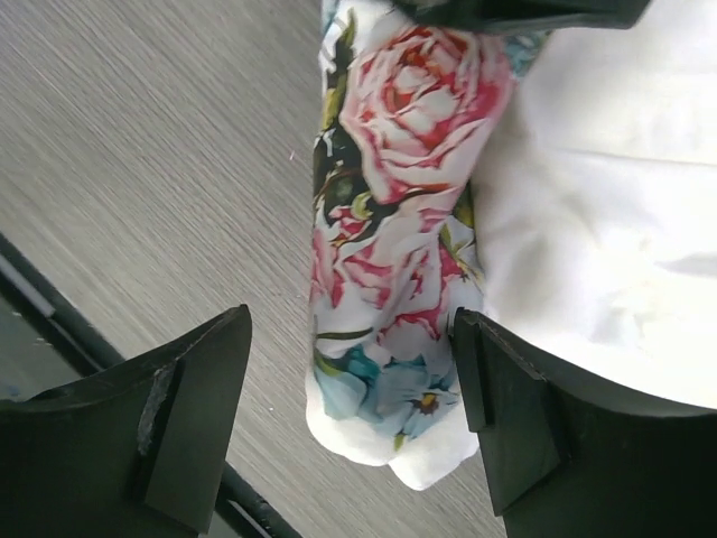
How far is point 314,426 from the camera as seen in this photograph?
0.159m

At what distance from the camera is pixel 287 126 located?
0.199m

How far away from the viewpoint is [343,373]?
0.141 metres

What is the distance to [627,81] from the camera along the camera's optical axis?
5.99 inches

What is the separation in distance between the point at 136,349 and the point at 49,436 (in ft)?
0.775

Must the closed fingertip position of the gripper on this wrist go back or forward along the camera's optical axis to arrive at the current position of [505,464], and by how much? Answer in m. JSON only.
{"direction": "back", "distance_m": 0.047}

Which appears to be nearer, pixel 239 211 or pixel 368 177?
pixel 368 177

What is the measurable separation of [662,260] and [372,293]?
11.4 centimetres

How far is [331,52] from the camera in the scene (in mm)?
138

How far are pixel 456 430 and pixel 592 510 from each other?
92mm

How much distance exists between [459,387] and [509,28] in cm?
10.9

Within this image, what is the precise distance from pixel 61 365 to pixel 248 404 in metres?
0.139

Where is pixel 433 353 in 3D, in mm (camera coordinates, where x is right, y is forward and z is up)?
(24, 147, -28)

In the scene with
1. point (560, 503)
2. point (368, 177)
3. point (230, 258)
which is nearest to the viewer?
point (560, 503)

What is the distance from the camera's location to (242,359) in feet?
0.465

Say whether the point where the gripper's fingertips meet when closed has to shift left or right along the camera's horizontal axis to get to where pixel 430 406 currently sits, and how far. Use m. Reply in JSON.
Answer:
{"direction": "right", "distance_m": 0.027}

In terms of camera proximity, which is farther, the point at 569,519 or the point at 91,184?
the point at 91,184

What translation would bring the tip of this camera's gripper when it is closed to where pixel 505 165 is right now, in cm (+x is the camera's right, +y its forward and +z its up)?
(6.1, 2.4, 5.9)

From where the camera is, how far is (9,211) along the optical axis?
0.863 ft

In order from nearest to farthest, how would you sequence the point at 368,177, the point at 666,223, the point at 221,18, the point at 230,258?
the point at 368,177 < the point at 666,223 < the point at 221,18 < the point at 230,258

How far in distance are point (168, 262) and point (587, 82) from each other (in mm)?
216

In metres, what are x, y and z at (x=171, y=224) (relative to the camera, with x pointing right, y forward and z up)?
(-0.100, 0.233, 0.023)

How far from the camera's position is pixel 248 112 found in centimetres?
20.2

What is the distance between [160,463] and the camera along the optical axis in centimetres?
8.5

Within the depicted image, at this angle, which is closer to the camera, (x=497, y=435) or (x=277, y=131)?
(x=497, y=435)

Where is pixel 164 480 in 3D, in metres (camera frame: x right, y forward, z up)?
(-0.039, 0.086, -0.042)

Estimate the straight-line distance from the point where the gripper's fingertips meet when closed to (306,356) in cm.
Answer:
9.4
